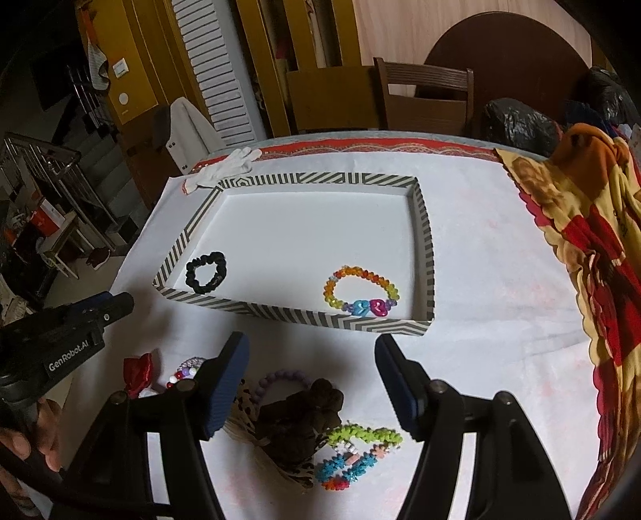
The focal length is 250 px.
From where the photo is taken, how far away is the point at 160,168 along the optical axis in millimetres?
900

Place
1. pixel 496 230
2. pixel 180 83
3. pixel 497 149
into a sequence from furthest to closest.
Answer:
pixel 180 83 > pixel 497 149 > pixel 496 230

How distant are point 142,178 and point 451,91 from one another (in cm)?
144.2

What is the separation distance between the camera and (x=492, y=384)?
17.4 cm

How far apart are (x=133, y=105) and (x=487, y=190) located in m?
1.385

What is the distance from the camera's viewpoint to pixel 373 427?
18.1 centimetres

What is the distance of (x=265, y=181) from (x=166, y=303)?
0.810 feet

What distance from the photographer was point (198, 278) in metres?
0.313

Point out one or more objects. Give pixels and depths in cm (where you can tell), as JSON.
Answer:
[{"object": "lime-green beaded band", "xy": [360, 433]}, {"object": "dark brown scrunchie", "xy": [301, 419], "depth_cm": 17.7}, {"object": "lilac bead bracelet", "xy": [280, 379]}]

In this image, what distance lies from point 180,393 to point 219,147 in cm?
109.8

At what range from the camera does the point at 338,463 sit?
0.162 meters

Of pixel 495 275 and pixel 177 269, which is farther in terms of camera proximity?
pixel 177 269

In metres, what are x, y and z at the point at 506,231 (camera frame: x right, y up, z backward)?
(0.299, 0.063, -0.278)

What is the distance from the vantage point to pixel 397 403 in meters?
0.078

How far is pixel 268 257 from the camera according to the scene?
0.314 m

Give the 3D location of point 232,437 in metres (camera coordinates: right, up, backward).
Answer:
(-0.064, -0.138, -0.165)

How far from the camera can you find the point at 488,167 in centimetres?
37.7
